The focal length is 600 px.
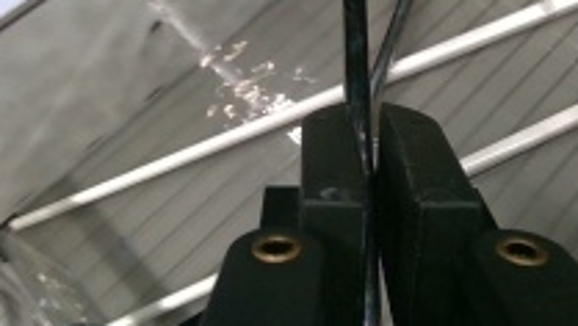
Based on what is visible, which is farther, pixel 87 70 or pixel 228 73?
pixel 228 73

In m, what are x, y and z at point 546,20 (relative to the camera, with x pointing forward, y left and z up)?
(0.231, -0.102, 0.056)

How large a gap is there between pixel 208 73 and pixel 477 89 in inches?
4.12

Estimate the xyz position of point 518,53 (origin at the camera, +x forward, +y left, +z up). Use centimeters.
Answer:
(22.8, -8.9, 4.2)

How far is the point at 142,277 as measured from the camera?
0.21 m

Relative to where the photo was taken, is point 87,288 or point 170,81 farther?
point 170,81

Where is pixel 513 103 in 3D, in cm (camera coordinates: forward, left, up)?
(22.0, -8.3, 2.2)

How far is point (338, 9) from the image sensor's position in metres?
0.25

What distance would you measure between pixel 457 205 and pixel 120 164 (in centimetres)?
17.7

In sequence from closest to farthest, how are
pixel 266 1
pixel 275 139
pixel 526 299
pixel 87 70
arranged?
pixel 526 299 < pixel 87 70 < pixel 275 139 < pixel 266 1

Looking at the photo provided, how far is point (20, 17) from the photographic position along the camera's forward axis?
171mm

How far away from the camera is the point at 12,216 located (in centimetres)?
22.2

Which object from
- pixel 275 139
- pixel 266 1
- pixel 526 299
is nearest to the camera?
pixel 526 299

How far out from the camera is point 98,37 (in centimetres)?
19.8

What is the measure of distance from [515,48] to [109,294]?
0.573 ft

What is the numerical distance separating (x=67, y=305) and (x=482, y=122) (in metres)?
0.16

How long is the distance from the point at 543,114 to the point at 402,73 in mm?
53

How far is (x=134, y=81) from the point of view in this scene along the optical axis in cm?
22.4

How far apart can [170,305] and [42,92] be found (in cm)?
8.1

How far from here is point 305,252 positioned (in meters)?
0.07

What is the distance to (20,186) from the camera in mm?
219

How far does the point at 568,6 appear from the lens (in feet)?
0.75

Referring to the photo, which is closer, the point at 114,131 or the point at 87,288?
the point at 87,288
